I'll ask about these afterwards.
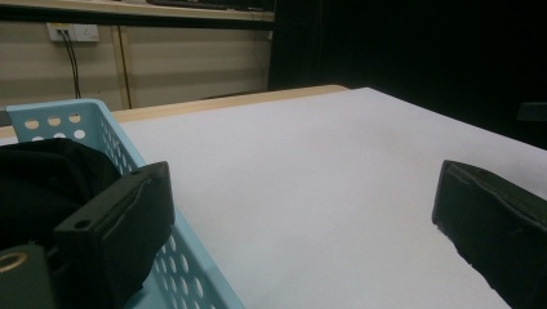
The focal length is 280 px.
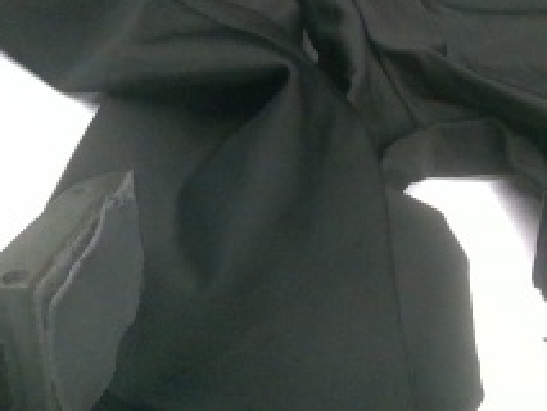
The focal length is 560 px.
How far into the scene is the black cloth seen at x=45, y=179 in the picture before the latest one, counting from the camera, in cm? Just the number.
20.1
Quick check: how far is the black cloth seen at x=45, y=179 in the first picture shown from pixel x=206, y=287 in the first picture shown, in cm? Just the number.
16.6
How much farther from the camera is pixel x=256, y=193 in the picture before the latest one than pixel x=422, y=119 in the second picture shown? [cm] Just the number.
9.7
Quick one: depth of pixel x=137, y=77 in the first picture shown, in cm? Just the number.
138.3
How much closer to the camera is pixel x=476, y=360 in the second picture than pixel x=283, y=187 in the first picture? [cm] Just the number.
14.2
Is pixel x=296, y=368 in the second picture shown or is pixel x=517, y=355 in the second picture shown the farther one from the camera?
pixel x=517, y=355 in the second picture shown
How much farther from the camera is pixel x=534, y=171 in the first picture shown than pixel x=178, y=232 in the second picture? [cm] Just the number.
26.9
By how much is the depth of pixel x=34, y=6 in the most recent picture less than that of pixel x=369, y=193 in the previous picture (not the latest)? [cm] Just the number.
15.9
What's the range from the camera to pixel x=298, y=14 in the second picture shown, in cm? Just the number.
20.2
